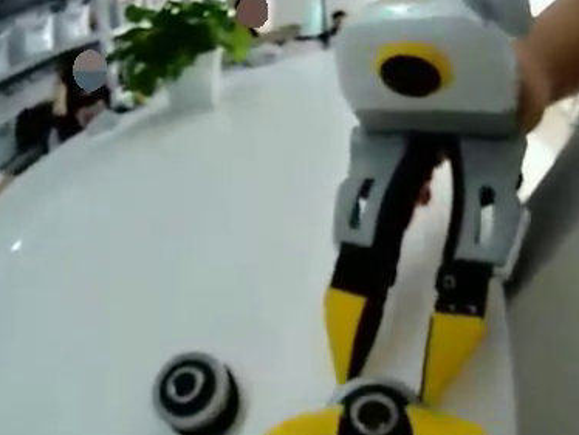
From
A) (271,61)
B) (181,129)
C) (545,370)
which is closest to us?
(545,370)

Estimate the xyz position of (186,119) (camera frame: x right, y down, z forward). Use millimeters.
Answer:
(-230, -212, 674)

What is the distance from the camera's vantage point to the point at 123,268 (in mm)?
259

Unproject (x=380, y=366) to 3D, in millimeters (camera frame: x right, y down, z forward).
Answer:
(43, 74, 148)

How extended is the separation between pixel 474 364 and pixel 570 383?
6.2 cm

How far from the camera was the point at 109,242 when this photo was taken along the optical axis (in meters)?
0.301

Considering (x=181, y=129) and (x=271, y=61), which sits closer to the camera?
(x=181, y=129)

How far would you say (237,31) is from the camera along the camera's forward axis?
698 millimetres

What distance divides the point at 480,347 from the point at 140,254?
270 mm

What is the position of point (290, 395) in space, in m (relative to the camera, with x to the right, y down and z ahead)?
(-0.003, 0.085, 0.144)

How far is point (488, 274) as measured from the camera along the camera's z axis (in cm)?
11.0

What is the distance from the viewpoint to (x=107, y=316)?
214 mm

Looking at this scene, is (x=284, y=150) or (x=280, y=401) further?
(x=284, y=150)

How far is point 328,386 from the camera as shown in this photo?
144 mm

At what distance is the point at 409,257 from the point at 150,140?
55.5 cm

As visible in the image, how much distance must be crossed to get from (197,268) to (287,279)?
7.4 cm

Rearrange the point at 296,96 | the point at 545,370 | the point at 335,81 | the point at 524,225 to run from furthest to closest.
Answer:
the point at 335,81, the point at 296,96, the point at 545,370, the point at 524,225

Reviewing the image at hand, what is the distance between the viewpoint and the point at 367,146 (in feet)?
0.510

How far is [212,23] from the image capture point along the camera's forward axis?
24.71 inches

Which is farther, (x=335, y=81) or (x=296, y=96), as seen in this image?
(x=335, y=81)

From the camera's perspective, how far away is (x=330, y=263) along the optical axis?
219mm

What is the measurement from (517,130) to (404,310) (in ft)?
0.380
